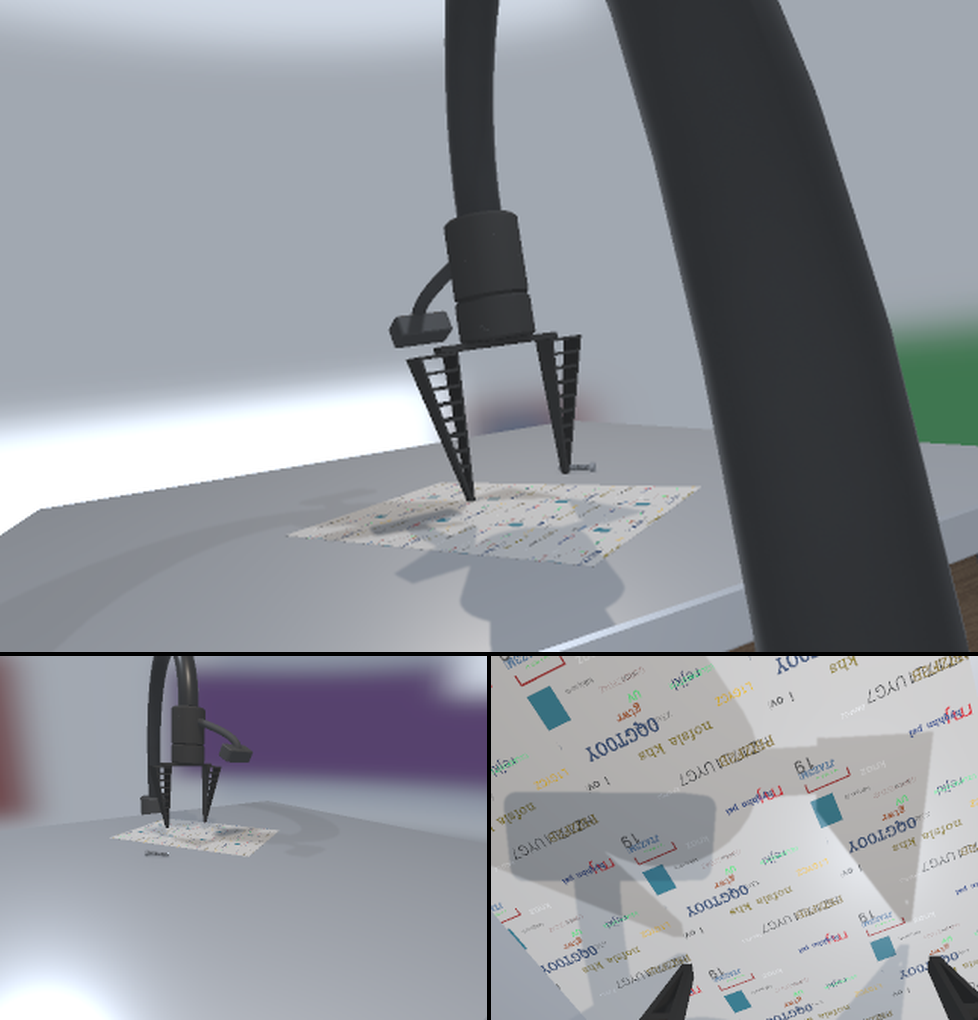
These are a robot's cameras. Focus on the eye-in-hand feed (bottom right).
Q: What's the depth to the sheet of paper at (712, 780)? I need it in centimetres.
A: roughly 16.1 cm
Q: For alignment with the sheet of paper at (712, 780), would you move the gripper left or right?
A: left
